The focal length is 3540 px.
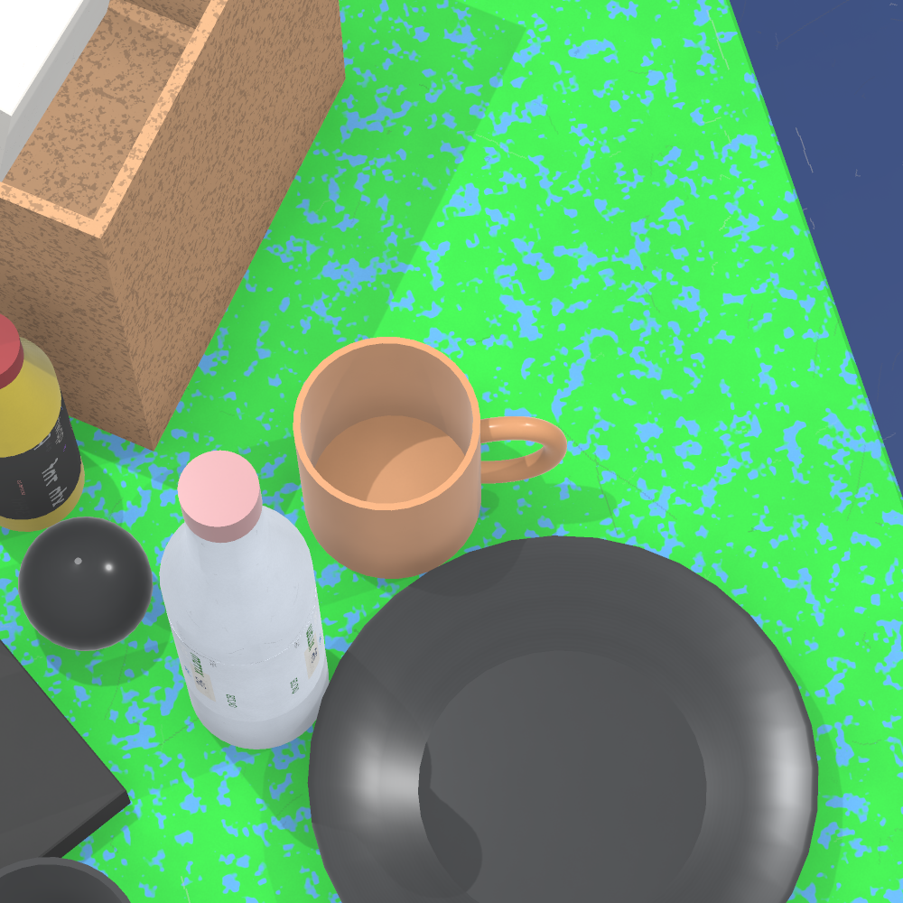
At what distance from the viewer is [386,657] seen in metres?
1.494

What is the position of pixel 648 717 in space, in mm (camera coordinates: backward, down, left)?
(-1496, 112, -83)

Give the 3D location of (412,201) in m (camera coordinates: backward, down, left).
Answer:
(-1.591, -0.112, 0.018)

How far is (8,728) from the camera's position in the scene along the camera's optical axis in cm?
148.1

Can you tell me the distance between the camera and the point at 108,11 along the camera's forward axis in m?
1.625

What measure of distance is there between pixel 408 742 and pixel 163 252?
0.233 m

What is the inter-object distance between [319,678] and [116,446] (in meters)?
0.156

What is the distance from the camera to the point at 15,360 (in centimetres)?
140.5

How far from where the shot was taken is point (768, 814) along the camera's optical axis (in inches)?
57.83

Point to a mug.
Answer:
(402, 451)

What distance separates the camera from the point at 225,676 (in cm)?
140.7

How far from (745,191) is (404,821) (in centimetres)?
33.0

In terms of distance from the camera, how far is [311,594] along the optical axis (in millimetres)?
1385

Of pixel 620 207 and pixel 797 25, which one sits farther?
pixel 797 25

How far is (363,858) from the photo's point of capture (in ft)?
4.801

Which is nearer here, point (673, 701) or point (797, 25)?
point (673, 701)

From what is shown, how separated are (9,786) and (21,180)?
28.9 centimetres

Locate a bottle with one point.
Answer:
[243, 608]

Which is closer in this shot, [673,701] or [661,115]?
[673,701]
